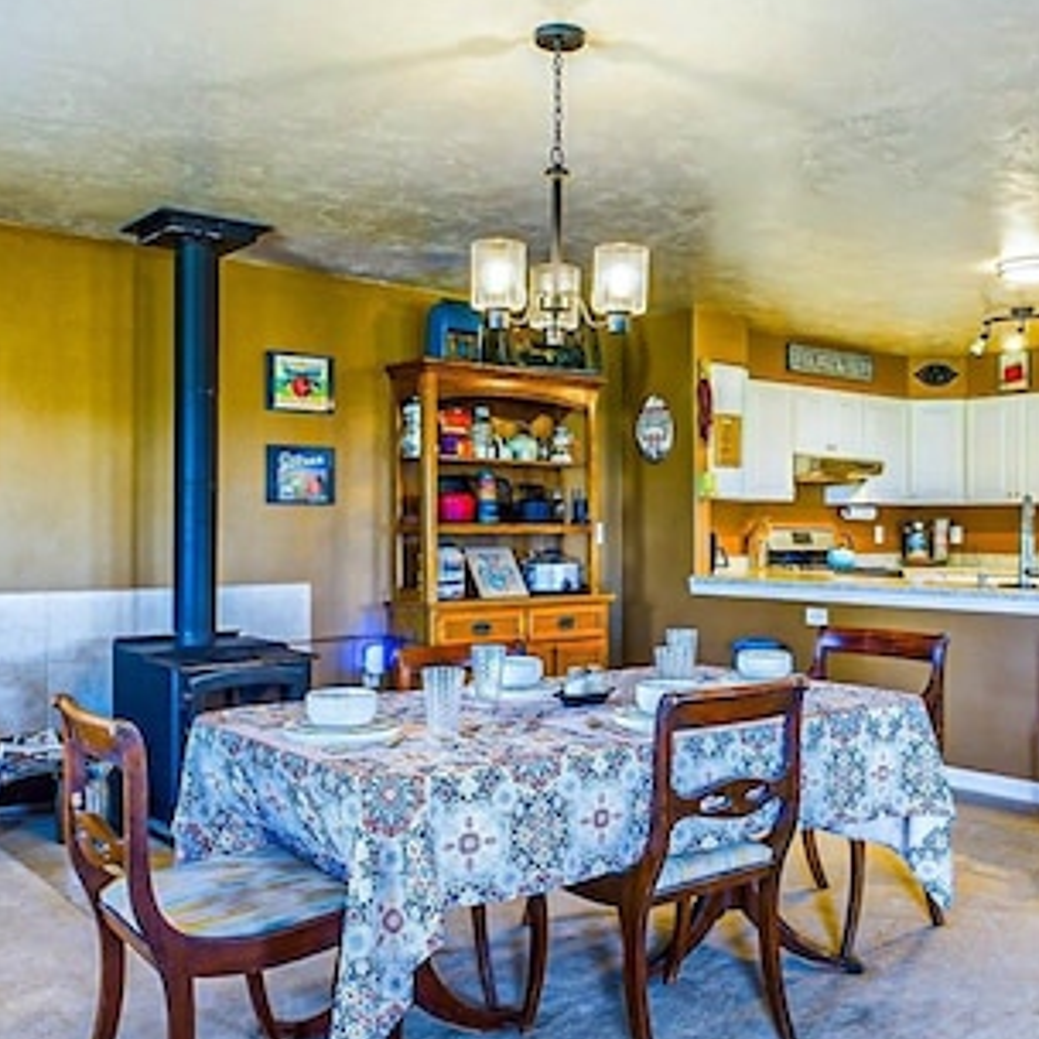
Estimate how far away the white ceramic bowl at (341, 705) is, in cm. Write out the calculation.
Edges: (304, 707), (378, 707)
Physical size ≈ 16.5 cm
Apparent size = 378 - 304 = 74 px
Focal length ≈ 1210 px
Depth = focal length × physical size / apparent size = 1210 × 16.5 / 74 = 269.8 cm
